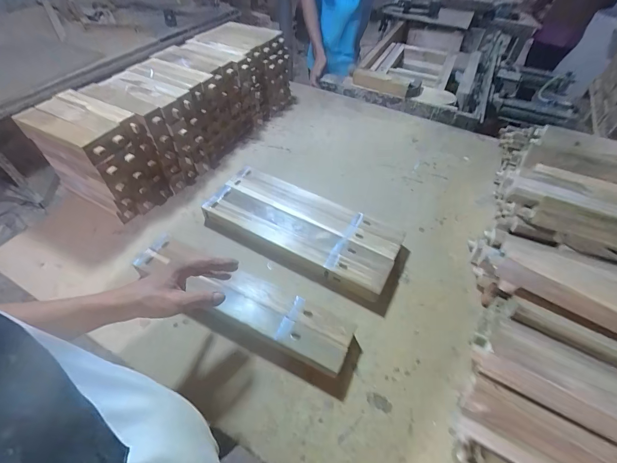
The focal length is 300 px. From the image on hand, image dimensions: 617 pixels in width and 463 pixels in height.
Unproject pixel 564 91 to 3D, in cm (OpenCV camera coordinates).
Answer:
(102.5, -56.0, 120.5)

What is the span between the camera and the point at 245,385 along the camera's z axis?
1.700ft

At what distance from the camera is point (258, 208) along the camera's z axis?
2.394 ft

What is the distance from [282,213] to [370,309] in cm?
29.6

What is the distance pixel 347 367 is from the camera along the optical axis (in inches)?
21.27

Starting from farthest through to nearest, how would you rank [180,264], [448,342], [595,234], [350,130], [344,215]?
[350,130], [344,215], [448,342], [595,234], [180,264]

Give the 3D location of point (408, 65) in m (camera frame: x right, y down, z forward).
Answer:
(0.453, -0.755, 1.367)

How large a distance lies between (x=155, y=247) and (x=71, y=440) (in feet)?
1.546

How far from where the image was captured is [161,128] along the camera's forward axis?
2.301 feet

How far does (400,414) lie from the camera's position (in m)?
0.496

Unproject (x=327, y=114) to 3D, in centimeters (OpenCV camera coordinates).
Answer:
(6.6, -41.5, 107.1)

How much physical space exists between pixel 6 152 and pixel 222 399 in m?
2.105

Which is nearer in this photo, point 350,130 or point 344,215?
point 344,215

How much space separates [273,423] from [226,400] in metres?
0.089

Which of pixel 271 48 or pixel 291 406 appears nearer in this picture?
pixel 291 406

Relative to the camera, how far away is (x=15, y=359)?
0.729ft

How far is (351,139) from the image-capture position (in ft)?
3.231

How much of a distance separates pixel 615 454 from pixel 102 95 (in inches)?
41.65

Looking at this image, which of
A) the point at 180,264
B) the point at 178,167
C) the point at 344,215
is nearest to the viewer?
the point at 180,264

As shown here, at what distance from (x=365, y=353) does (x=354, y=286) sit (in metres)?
0.129

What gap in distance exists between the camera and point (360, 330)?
1.899 ft

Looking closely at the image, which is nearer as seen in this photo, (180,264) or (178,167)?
(180,264)

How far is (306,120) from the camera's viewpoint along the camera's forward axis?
104.1cm
